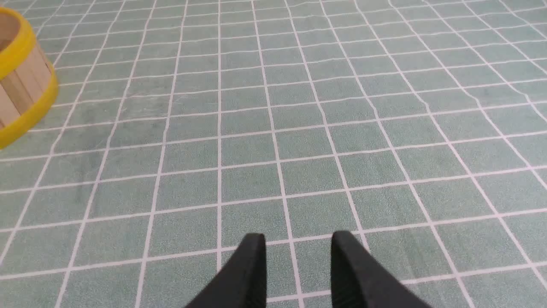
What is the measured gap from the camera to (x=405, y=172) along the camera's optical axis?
314 mm

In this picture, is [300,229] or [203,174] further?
[203,174]

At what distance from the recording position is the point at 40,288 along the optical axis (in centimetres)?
25.0

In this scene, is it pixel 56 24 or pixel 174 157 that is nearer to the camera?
pixel 174 157

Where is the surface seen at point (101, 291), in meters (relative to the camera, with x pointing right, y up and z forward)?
(-0.114, -0.082, 0.246)

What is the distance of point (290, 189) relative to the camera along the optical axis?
0.304 meters

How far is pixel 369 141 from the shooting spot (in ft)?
1.128

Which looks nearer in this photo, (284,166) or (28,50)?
(284,166)

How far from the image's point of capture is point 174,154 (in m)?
0.342

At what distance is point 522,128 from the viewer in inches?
13.68

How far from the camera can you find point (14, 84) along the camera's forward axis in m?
0.357

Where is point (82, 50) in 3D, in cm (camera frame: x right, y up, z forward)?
(-25.8, 14.4, 50.5)

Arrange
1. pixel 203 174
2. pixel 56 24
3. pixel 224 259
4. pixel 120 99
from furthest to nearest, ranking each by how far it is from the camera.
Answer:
1. pixel 56 24
2. pixel 120 99
3. pixel 203 174
4. pixel 224 259

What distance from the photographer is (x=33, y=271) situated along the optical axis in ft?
0.852

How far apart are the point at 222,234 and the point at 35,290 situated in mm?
123

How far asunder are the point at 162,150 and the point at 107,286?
0.133 metres

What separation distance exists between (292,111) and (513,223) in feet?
0.685

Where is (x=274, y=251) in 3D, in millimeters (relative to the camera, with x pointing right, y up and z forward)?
(-5, -61, 263)

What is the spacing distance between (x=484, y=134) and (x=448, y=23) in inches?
9.28

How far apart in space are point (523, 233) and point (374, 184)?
0.343 feet

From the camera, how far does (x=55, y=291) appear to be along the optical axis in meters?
0.248

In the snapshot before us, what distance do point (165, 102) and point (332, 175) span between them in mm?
199

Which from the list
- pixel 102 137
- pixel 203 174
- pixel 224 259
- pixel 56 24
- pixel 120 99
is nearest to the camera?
pixel 224 259
